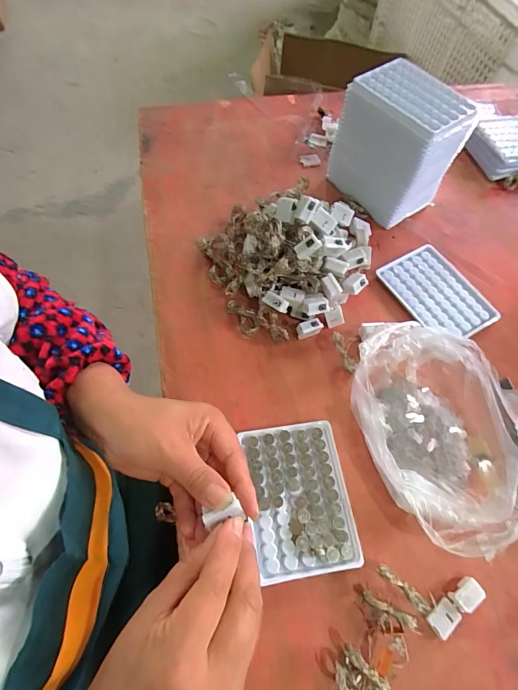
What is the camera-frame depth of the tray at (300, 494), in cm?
34.8
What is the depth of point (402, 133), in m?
0.44
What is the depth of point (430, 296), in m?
0.46
